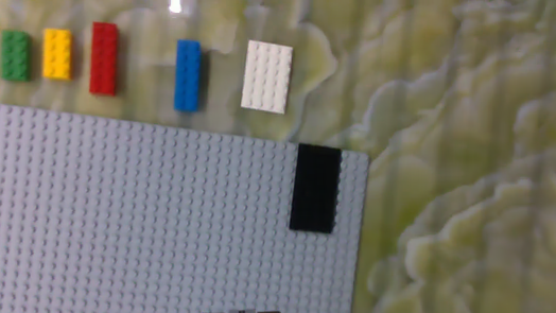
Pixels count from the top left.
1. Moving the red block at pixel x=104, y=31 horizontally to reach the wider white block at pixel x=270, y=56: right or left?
right
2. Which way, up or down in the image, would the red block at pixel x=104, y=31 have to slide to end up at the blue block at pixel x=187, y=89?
down
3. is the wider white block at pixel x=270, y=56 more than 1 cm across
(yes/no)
yes
